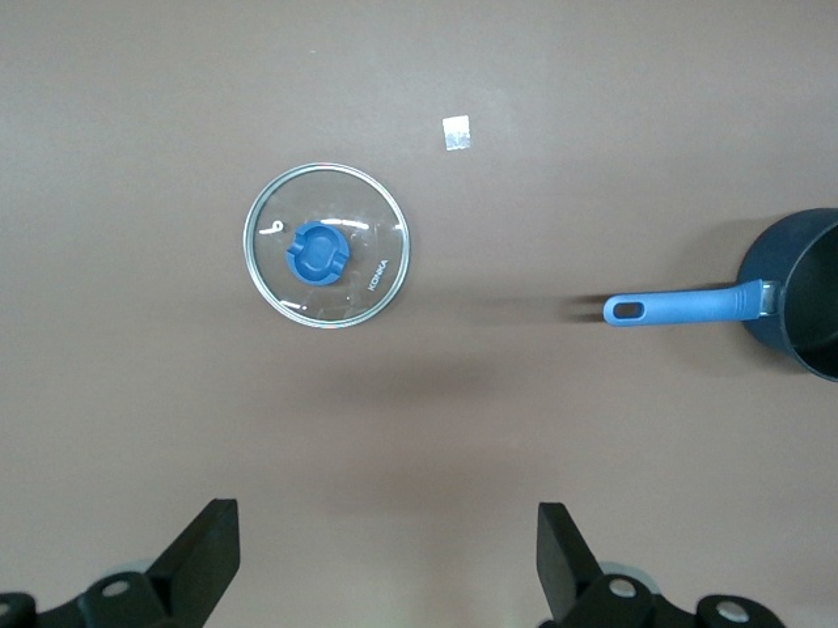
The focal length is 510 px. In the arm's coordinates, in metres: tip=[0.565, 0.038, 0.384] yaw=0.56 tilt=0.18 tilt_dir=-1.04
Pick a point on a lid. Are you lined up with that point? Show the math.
Lid: at (327, 241)
Going straight down, the gripper lands at: (414, 279)
Error right in the picture: about -0.081 m
Error up in the picture: about 0.047 m
Picture right, in the arm's axes = (cos(yaw), sin(yaw)) = (cos(0.56), sin(0.56)) = (0.847, 0.531)
Picture up, in the arm's axes = (-sin(yaw), cos(yaw)) = (-0.531, 0.847)
Move = error right * picture right + error up * picture up = -0.081 * (0.847, 0.531) + 0.047 * (-0.531, 0.847) = (-0.094, -0.003) m
Target = tip + move = (0.565, 0.038) + (-0.094, -0.003) = (0.471, 0.035) m
Distance to move = sqrt((-0.094)^2 + (-0.003)^2) = 0.094 m
Lined up (within 0.02 m)? 0.094 >= 0.02, so no
